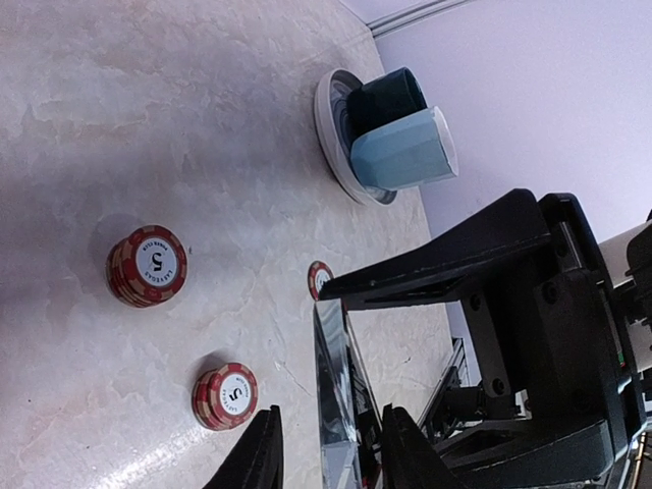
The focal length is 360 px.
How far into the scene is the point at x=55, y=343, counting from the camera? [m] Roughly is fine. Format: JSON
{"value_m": 0.13}

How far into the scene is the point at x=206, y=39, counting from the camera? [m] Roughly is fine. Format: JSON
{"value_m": 0.26}

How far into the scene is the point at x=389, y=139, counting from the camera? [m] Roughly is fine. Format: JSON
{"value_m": 0.37}

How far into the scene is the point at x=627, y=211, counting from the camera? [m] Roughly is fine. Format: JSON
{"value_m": 0.53}

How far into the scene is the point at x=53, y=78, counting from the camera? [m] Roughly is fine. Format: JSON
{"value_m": 0.14}

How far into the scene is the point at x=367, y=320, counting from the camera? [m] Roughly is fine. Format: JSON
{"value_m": 0.39}

